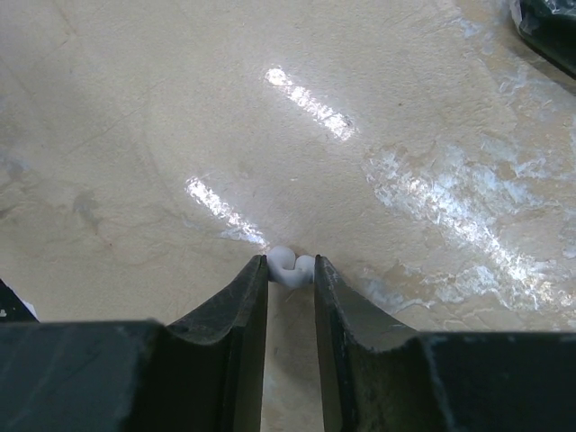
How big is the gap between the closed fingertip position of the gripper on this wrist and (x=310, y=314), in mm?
29

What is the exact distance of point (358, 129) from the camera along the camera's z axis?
0.520 feet

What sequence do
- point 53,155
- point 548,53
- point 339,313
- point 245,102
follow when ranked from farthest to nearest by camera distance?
point 53,155, point 245,102, point 548,53, point 339,313

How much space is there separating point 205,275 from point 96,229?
2.72 inches

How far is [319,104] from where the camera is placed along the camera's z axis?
163 mm

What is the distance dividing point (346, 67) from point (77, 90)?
0.15 m

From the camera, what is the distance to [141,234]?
7.24 inches

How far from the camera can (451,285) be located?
5.83 inches

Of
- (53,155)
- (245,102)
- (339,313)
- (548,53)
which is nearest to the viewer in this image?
(339,313)

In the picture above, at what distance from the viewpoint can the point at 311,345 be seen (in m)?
0.16

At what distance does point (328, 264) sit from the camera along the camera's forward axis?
0.433 ft

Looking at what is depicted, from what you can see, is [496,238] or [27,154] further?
[27,154]

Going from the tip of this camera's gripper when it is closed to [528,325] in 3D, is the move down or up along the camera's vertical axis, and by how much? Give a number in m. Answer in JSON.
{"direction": "down", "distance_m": 0.024}

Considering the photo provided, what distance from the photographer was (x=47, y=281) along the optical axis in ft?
0.65

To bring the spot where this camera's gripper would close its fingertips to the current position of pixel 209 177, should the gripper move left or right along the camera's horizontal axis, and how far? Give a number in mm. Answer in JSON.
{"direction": "left", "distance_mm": 41}

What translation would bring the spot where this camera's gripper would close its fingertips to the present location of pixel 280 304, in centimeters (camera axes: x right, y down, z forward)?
(-0.6, 2.1, 1.6)

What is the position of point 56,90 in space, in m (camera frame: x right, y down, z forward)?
(-0.136, -0.074, 0.199)

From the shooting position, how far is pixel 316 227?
0.16 m

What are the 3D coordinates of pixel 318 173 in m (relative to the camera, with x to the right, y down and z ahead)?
(0.011, -0.022, 0.162)

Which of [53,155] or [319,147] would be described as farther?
[53,155]

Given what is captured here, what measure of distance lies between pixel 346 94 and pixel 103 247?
0.15m

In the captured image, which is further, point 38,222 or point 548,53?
point 38,222

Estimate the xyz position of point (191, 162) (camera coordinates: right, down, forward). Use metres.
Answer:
(-0.052, -0.030, 0.178)

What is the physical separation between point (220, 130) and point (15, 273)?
14.9 cm

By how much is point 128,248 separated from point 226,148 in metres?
0.07

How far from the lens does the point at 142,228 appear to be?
184 mm

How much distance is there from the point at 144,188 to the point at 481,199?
0.527 ft
